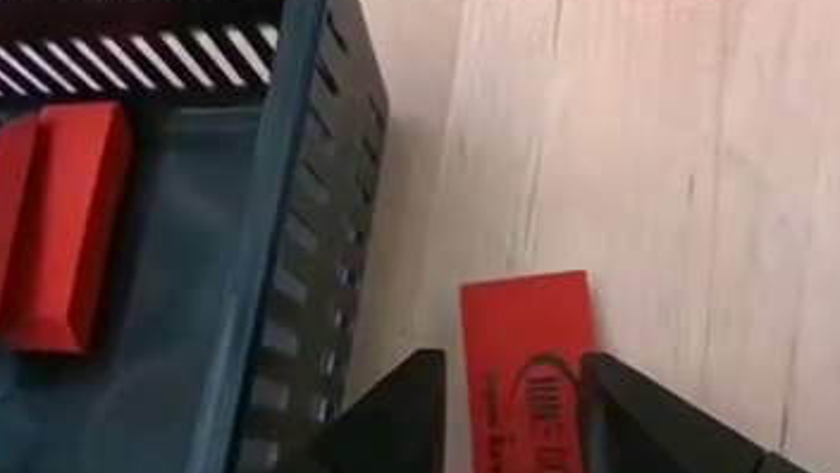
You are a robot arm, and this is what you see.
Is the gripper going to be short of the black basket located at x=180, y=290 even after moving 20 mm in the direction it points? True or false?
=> true
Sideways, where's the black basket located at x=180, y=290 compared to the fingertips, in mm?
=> left 60 mm
